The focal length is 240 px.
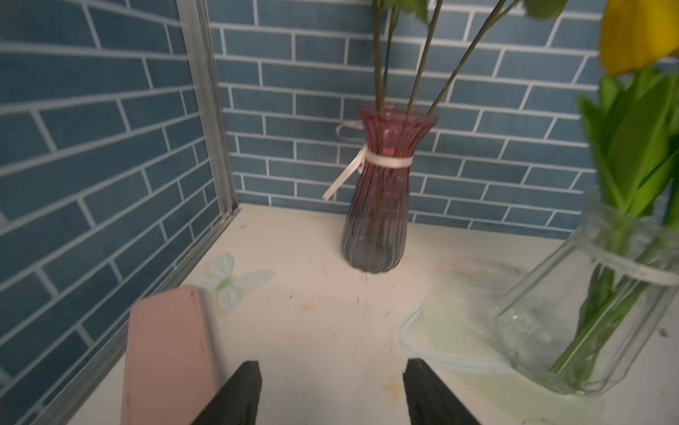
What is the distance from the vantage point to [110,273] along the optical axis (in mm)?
315

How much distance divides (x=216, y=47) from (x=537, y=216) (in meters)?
0.702

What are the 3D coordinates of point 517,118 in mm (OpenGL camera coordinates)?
(326, 179, -418)

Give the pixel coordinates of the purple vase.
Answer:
(382, 202)

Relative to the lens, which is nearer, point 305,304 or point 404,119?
point 404,119

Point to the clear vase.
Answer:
[606, 312]

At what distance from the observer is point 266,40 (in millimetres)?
418

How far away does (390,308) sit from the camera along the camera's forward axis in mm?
323

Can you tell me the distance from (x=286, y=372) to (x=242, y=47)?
49.1cm

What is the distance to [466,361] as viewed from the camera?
269 millimetres

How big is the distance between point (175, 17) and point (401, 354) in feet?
1.837

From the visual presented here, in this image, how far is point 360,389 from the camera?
23.9 cm

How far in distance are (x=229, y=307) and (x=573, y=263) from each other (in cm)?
36.5

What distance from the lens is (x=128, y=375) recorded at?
21.7 centimetres

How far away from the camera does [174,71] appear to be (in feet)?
1.261

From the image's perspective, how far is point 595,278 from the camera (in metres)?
0.201

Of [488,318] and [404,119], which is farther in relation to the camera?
[488,318]

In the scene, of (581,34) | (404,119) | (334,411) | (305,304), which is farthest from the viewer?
(581,34)

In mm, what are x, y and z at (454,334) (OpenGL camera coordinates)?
(153, -125, -296)
